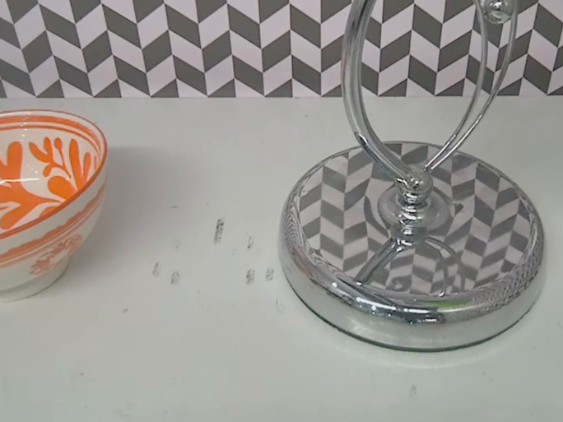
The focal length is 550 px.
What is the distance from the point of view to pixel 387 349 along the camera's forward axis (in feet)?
0.83

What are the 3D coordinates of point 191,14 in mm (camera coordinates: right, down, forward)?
(-69, -145, 429)

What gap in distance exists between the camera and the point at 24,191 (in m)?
0.31

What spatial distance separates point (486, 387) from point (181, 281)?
0.15 meters

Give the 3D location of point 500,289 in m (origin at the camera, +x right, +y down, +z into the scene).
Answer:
(0.102, 0.033, 0.254)

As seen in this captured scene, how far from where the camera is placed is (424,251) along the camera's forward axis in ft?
0.88

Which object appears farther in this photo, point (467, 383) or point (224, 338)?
point (224, 338)

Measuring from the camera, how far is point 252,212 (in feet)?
1.08

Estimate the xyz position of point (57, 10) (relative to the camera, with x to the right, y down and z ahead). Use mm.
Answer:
(-175, -148, 433)

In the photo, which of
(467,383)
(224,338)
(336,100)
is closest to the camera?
(467,383)

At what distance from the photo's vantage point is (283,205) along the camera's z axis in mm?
335

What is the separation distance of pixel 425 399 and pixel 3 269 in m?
0.19

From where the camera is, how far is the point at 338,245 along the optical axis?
0.903 ft

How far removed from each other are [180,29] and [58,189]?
182 millimetres

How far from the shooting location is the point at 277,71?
1.472 feet

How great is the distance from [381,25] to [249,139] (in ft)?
0.46

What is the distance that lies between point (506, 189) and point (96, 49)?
0.33m

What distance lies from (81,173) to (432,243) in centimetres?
18.6

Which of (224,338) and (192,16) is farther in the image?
(192,16)

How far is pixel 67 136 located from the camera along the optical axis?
11.86 inches

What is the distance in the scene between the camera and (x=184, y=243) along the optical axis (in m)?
0.31

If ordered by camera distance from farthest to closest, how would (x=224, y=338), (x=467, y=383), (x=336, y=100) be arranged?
1. (x=336, y=100)
2. (x=224, y=338)
3. (x=467, y=383)
